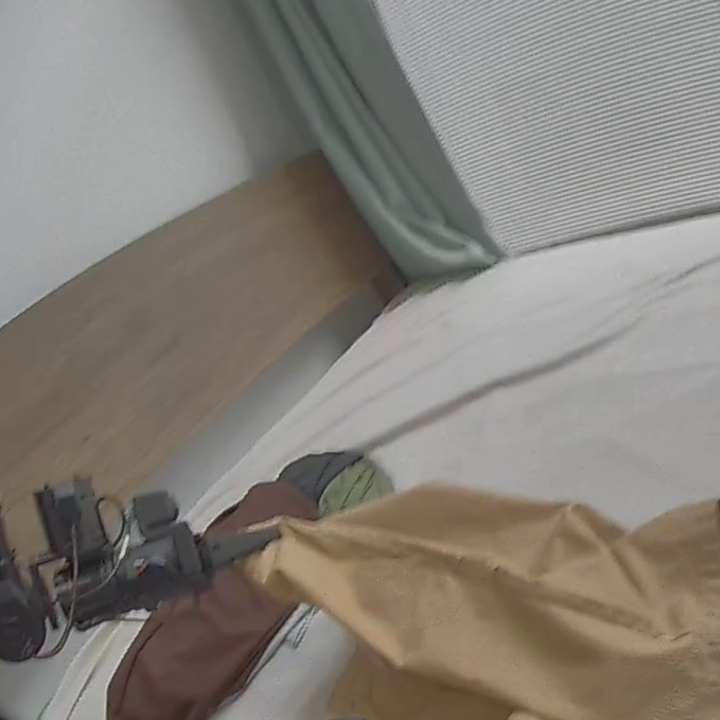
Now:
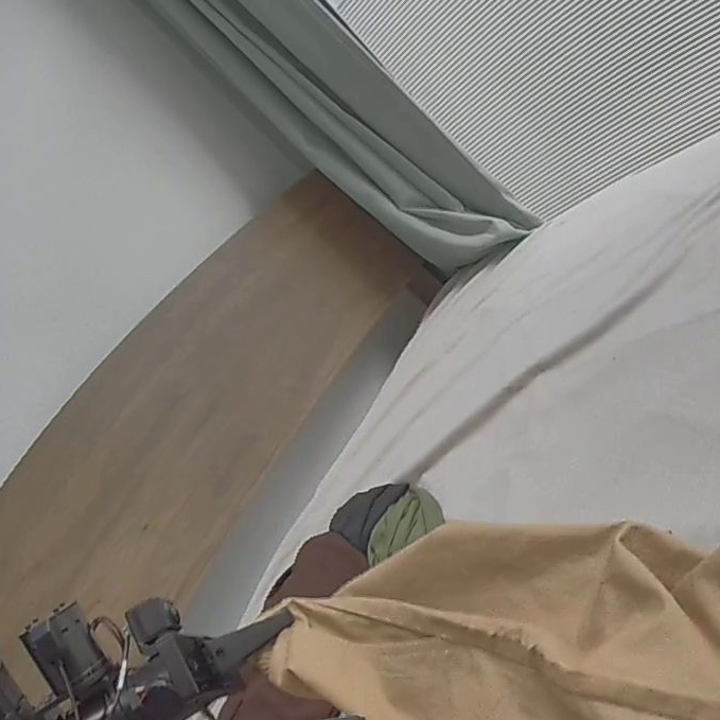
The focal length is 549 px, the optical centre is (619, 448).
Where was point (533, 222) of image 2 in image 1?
[503, 253]
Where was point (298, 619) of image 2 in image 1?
[286, 535]
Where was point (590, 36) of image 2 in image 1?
[599, 109]
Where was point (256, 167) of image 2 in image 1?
[264, 130]
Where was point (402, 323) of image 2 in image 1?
[358, 314]
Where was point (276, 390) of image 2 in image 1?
[235, 343]
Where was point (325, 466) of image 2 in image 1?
[265, 425]
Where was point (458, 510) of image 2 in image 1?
[422, 478]
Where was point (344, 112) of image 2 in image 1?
[364, 107]
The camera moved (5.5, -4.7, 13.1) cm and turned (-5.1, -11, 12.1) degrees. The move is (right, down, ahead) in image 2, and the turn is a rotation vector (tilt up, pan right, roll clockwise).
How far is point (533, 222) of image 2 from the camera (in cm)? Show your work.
Match in image 1: (503, 253)
Lens distortion: too large to triangulate
Depth by eye ≈ 131.9 cm
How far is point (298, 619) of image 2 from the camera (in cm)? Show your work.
Match in image 1: (286, 535)
Lens distortion: too large to triangulate
Depth by eye ≈ 38.9 cm
